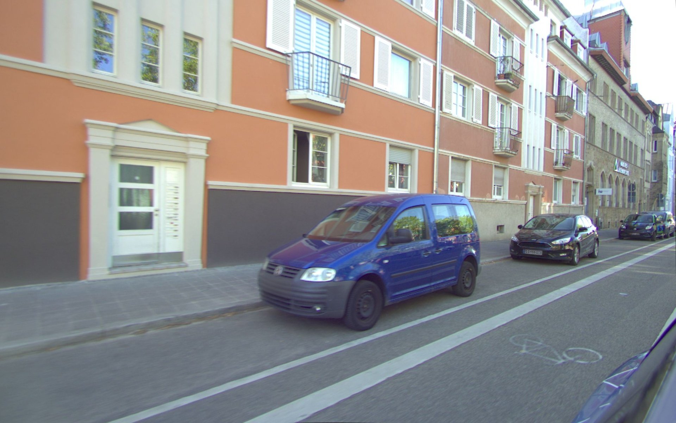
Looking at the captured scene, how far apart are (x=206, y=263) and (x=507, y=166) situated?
15199mm

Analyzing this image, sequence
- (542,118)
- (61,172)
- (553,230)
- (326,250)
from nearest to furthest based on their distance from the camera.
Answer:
1. (326,250)
2. (61,172)
3. (553,230)
4. (542,118)

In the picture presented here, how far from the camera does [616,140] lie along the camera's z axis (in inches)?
1232

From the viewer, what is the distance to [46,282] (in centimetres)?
579

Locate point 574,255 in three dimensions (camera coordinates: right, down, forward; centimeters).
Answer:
(677, 128, 981)

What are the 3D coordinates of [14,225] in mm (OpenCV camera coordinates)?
(-5052, 271, 5546)

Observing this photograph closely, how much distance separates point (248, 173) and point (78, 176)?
127 inches

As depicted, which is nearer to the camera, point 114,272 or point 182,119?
point 114,272

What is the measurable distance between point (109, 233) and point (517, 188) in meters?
17.6

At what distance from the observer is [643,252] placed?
1310cm

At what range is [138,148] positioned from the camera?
6697mm

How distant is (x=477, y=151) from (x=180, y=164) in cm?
1226

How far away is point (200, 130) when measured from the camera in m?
7.45

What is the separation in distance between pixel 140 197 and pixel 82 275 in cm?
166

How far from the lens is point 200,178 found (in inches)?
291

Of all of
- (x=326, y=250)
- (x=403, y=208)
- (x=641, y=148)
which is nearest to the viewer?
(x=326, y=250)

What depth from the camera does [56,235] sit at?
5883mm

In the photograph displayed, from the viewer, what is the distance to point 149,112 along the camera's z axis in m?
6.81

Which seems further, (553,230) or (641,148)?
(641,148)

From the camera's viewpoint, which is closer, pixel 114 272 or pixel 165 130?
pixel 114 272

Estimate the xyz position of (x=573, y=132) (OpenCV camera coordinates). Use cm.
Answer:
(1596, -481, 2324)

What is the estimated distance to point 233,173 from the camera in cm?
794

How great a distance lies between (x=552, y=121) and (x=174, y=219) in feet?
71.5
